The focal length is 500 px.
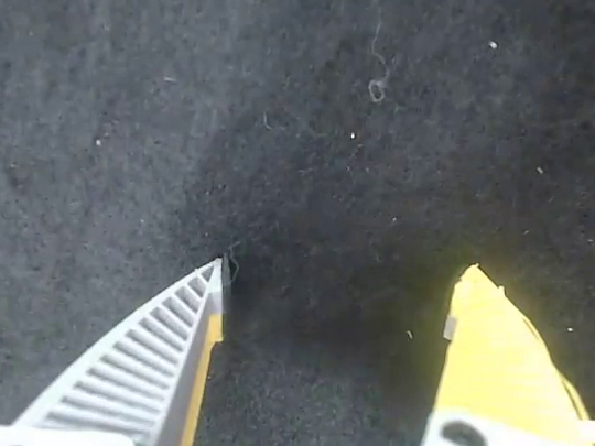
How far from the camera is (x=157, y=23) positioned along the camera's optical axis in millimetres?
118

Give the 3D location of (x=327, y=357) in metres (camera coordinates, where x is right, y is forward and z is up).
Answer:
(0.008, 0.134, -0.036)

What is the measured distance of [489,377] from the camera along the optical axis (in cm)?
8.8

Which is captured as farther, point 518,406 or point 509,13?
point 509,13

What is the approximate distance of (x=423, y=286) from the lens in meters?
0.129

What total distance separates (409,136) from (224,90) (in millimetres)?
47

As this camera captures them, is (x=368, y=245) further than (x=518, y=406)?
Yes

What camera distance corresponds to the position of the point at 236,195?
0.411 ft

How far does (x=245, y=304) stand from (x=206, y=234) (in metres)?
0.022

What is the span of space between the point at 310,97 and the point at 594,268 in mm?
83

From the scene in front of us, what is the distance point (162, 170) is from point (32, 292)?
4.8 centimetres

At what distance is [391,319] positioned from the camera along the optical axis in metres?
0.131

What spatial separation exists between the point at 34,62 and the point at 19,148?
0.022 meters

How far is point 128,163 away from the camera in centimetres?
12.5

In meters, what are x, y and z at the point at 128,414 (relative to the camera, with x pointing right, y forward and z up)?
(-0.027, 0.081, -0.031)

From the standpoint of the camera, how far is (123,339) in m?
0.095

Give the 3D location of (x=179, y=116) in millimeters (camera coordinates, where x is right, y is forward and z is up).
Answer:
(-29, 122, 26)

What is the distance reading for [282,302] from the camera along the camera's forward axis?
5.18 inches

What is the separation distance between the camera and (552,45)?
4.61 inches

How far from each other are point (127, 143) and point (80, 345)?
5.5 centimetres

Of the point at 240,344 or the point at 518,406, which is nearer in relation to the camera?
the point at 518,406
